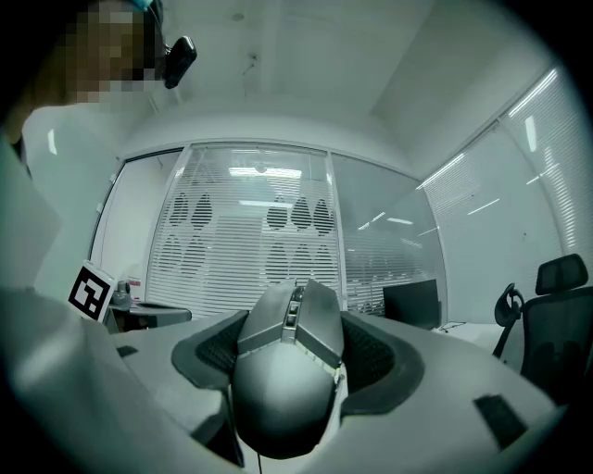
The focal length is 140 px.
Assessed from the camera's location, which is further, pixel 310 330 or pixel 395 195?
pixel 395 195

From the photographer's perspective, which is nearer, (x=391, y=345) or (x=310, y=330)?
(x=391, y=345)

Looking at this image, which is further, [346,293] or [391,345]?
[346,293]

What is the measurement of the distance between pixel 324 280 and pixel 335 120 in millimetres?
1632

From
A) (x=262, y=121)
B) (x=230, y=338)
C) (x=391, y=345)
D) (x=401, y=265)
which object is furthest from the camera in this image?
(x=262, y=121)

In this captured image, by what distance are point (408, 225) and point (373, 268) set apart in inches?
21.97

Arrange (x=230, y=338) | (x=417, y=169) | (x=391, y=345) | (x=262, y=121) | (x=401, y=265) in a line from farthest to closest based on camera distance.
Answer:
(x=417, y=169), (x=262, y=121), (x=401, y=265), (x=230, y=338), (x=391, y=345)

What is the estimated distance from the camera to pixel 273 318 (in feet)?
0.279

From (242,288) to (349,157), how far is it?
1.325 m

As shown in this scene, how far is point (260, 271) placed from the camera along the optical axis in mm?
787

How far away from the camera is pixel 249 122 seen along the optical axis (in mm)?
1015

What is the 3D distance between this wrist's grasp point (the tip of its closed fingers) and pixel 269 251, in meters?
0.741

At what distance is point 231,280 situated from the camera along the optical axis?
74.0cm

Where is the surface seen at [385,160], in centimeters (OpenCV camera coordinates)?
(90.2, -82.4, 117.6)

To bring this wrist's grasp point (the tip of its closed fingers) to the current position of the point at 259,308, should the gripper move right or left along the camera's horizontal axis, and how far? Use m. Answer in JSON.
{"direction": "left", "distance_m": 0.021}

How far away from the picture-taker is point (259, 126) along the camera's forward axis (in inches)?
40.21

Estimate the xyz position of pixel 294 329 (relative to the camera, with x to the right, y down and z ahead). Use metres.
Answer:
(-0.002, 0.057, 0.081)

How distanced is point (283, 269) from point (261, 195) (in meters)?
0.515

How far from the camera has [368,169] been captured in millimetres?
1108

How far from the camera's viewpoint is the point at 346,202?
975mm

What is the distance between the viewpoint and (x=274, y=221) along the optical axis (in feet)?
2.890

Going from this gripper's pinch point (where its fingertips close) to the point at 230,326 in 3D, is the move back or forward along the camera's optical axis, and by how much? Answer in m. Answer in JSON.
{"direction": "back", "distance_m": 0.035}

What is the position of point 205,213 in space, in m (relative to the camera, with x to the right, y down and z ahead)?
(-0.605, -0.181, 0.809)

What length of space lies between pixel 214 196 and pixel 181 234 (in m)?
0.333

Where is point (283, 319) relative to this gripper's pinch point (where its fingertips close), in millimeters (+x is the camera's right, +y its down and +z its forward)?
(-2, -2, -23)

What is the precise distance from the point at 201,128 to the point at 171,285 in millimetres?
1339

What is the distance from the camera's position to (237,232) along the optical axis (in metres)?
0.822
